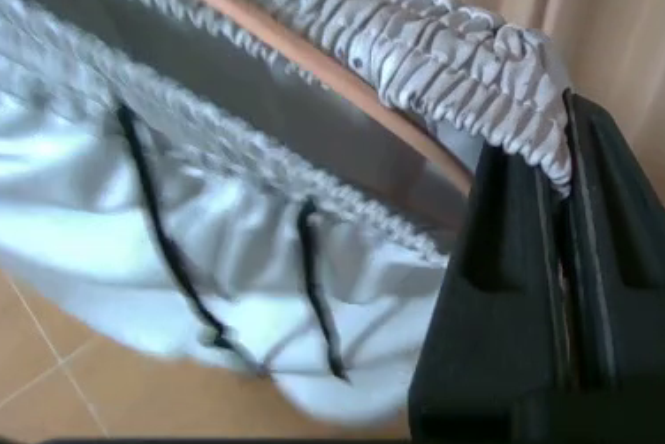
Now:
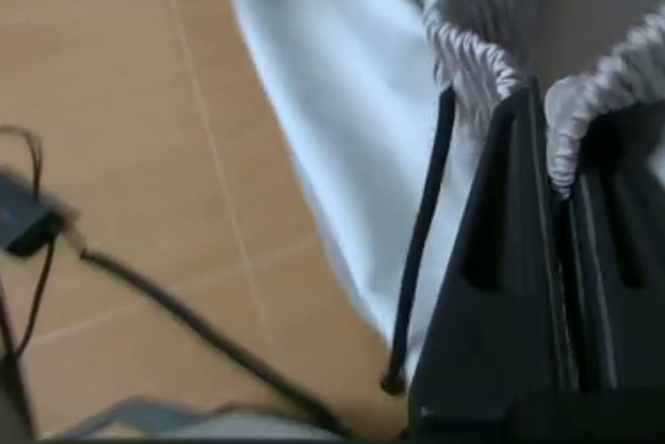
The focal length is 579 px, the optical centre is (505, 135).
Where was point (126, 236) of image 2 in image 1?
out of view
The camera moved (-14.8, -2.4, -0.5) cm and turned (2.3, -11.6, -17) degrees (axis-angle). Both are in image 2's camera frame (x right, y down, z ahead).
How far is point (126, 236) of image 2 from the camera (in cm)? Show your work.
Same point in image 1: out of view, so can't triangulate
Depth: about 108.3 cm
